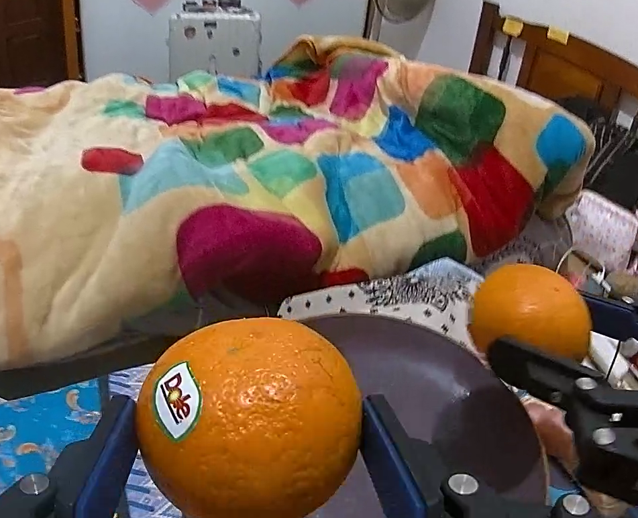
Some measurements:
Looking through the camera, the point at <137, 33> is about 154.0 centimetres away.
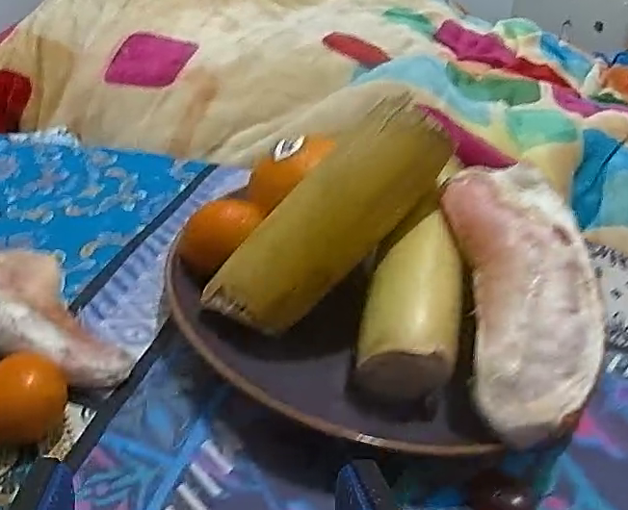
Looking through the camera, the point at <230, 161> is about 52.7 centimetres away.
